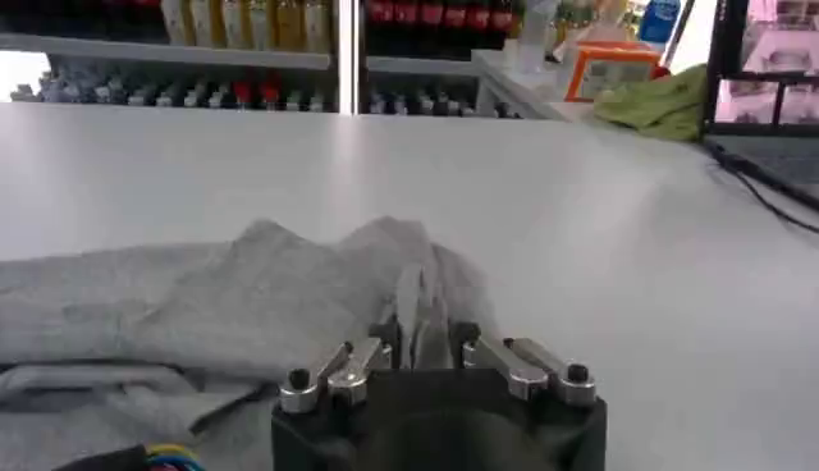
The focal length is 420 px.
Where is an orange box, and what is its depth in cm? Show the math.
Location: (604, 64)
Opposite edges: (559, 71), (653, 71)
Apparent span = 653 - 559 = 94 px
True span ≈ 15.6 cm
Distance from the camera = focal length * true span / apparent span = 420 * 15.6 / 94 = 69.7 cm
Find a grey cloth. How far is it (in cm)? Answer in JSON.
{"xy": [151, 334], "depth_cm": 20.8}
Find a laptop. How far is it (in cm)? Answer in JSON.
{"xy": [760, 117], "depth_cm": 60.6}
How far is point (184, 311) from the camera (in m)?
0.227
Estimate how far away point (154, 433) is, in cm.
18.2
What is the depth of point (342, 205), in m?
0.368
